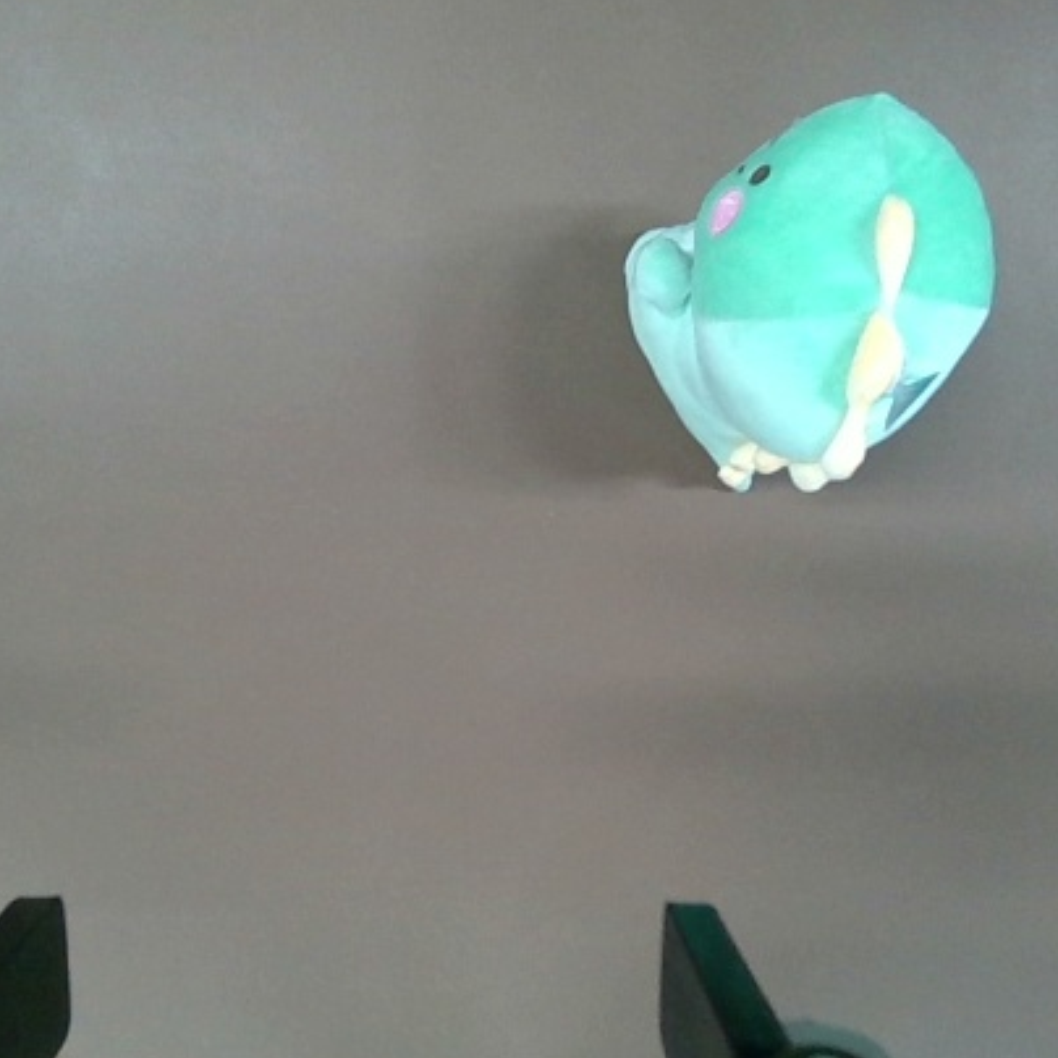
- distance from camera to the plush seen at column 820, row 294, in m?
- approx. 0.34 m
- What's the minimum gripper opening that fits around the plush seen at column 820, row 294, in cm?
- approx. 11 cm
